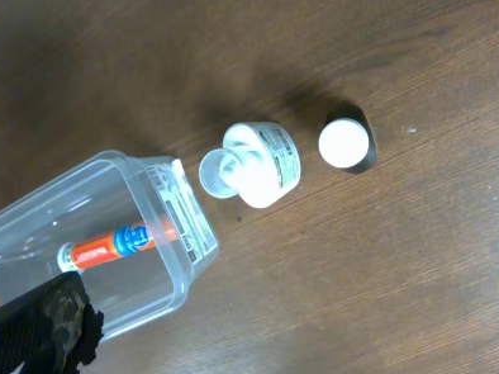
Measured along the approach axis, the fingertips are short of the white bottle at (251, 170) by 168 millimeters.
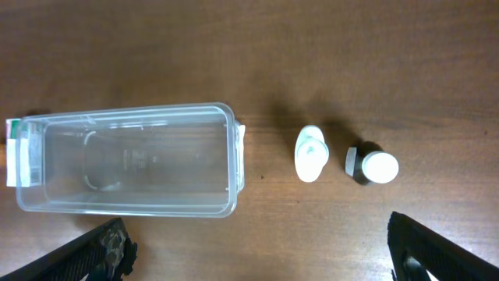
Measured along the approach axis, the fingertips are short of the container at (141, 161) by 296 millimeters.
